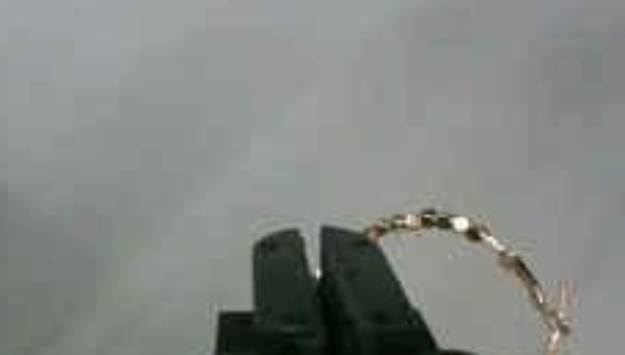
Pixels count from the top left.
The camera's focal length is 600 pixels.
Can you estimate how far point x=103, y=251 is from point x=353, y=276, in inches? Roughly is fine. 5
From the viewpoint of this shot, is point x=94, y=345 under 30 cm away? yes
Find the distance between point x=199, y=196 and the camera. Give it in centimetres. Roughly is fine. 20
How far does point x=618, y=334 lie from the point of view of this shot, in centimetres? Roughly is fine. 19
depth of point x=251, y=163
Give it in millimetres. 212
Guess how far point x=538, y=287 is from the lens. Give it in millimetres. 194
